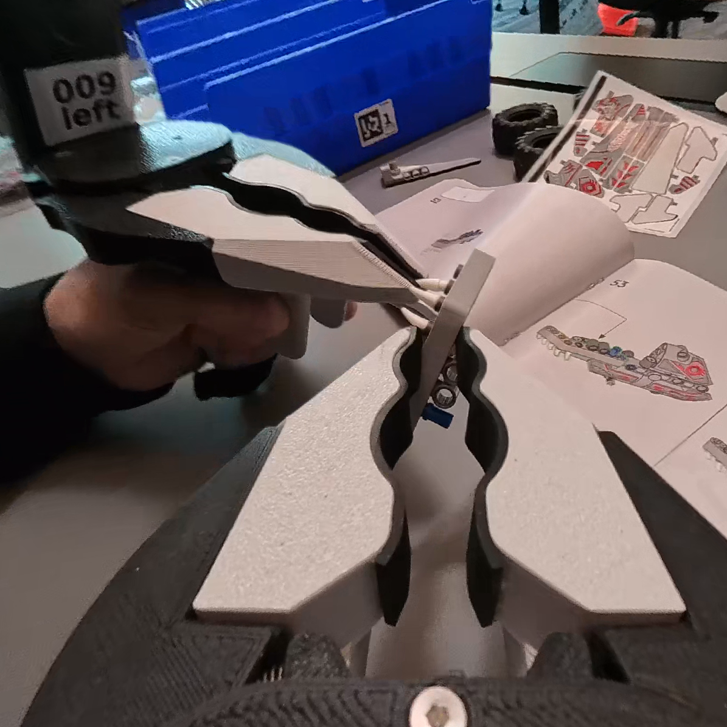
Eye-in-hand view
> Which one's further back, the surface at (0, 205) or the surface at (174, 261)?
The surface at (0, 205), by depth.
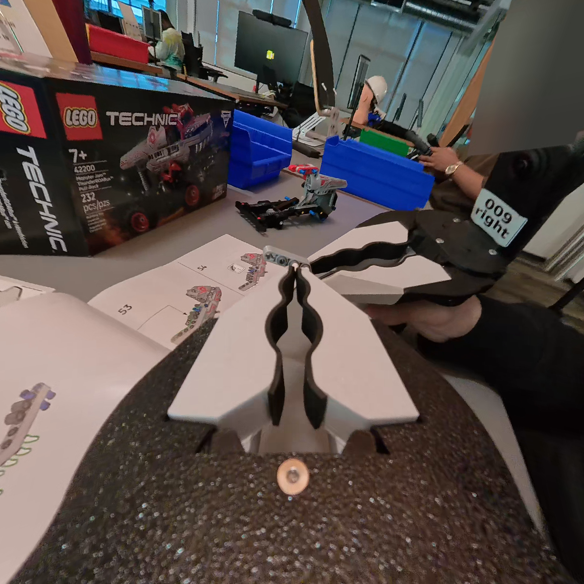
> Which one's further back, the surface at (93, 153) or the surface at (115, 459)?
The surface at (93, 153), by depth.
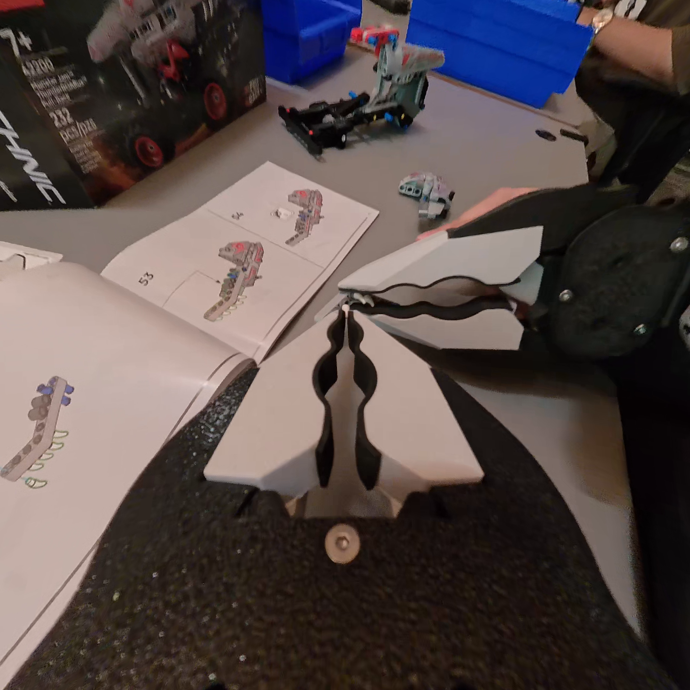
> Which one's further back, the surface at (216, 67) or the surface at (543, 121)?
The surface at (543, 121), by depth.
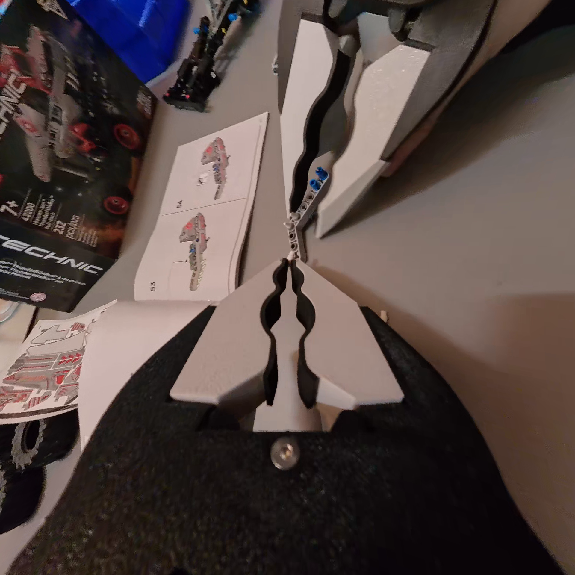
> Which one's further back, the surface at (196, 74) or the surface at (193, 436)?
The surface at (196, 74), by depth.
